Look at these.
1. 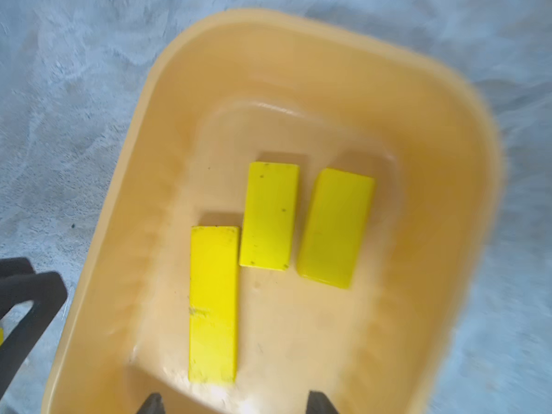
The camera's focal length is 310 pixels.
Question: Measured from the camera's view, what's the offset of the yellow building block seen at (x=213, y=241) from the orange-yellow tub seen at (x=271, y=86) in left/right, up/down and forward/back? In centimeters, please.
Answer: left by 3.6 centimetres, then down by 8.7 centimetres, then forward by 0.6 centimetres

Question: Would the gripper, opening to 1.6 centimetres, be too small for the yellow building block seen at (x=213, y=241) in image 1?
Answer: yes

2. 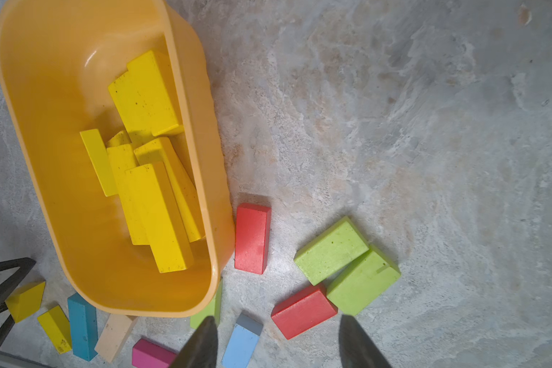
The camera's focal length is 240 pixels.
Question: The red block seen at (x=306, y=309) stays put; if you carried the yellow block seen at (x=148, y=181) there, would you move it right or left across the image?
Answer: right

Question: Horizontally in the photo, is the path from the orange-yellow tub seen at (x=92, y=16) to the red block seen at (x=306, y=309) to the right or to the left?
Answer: right

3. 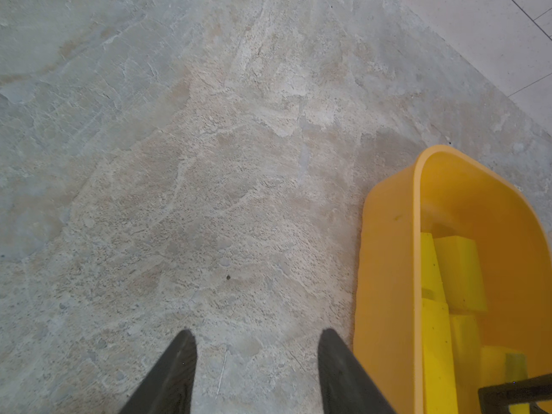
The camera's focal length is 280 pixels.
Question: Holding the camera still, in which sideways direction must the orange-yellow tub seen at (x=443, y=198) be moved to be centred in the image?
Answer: left

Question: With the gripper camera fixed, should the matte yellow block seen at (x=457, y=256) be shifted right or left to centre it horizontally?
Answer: left

